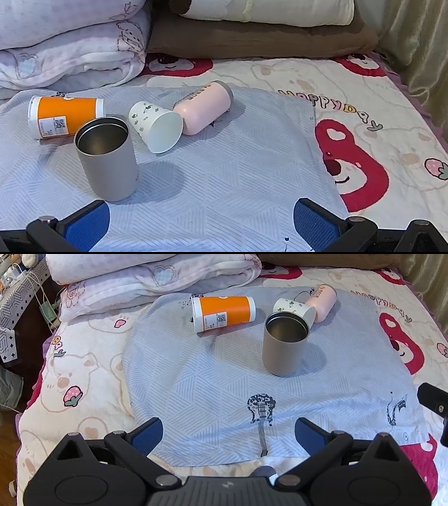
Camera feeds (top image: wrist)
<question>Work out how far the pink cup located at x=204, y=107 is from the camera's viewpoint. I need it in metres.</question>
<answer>0.481 m</answer>
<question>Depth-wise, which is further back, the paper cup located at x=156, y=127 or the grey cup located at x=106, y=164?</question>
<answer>the paper cup</answer>
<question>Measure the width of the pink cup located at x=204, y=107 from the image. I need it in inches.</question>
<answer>2.3 in</answer>
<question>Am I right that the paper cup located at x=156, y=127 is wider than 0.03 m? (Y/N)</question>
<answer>Y</answer>
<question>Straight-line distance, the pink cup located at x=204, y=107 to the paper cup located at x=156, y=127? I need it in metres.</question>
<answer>0.090 m</answer>
